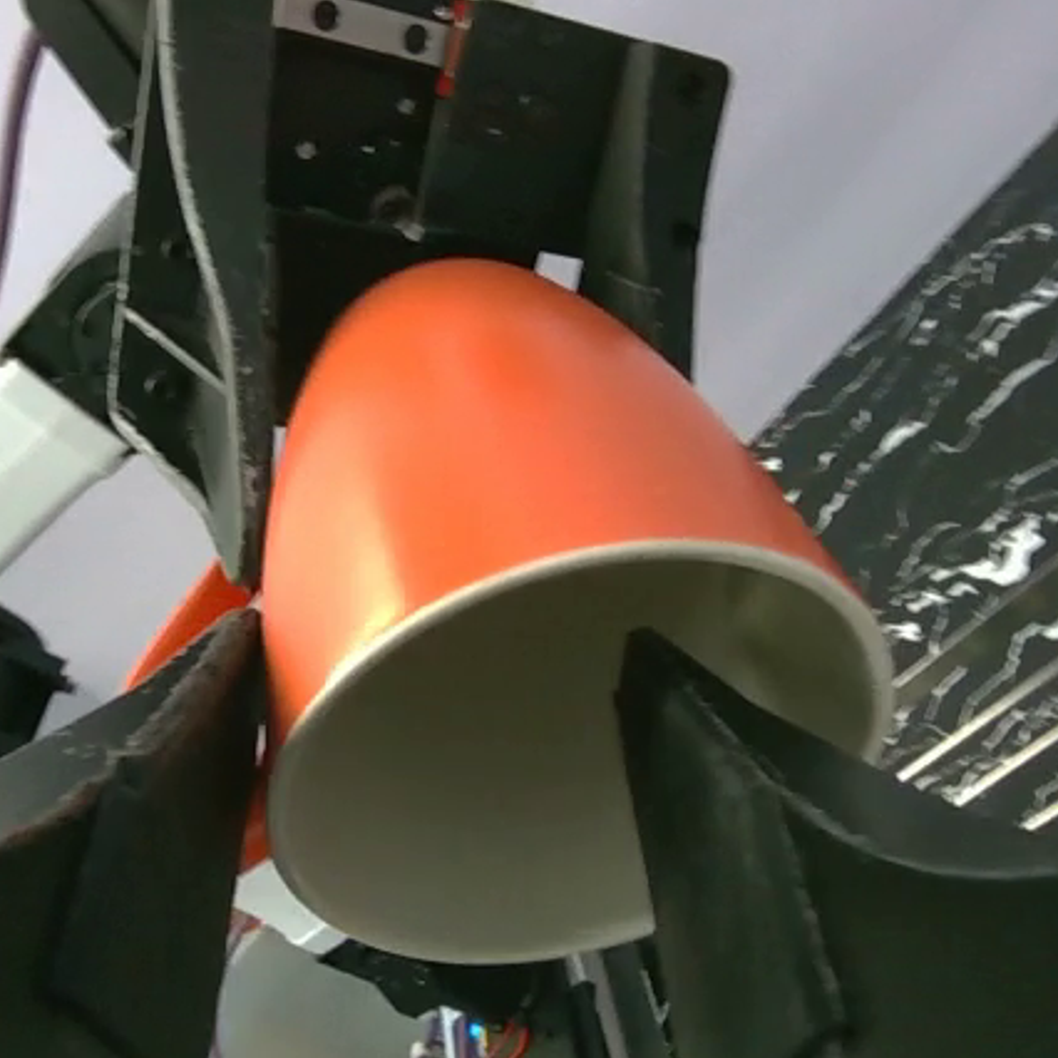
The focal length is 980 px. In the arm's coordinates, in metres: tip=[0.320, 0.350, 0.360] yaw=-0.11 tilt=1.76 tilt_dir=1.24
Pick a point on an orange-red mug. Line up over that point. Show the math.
Orange-red mug: at (507, 492)
Spot straight below the gripper: (552, 713)
Offset right in the image ≈ 0.035 m, after correcting for the viewing angle (in raw pixels, the point is left of the landing spot)
Offset up in the image ≈ -0.020 m, after correcting for the viewing angle (in raw pixels, the point is above the landing spot)
Image right, in the arm's axes = (cos(yaw), sin(yaw)) = (cos(-0.11), sin(-0.11)) = (0.994, -0.110)
Image up, in the arm's axes = (-sin(yaw), cos(yaw)) = (0.110, 0.994)
Move = offset right × image right + offset up × image up = 0.035 × (0.994, -0.110) + (-0.020) × (0.110, 0.994) = (0.033, -0.024) m
Target = tip + move = (0.320, 0.350) + (0.033, -0.024) = (0.353, 0.326) m
Length of the move = √(0.033² + (-0.024)²) = 0.041 m
Lined up before the move (within 0.02 m)? 0.041 ≥ 0.02, so no
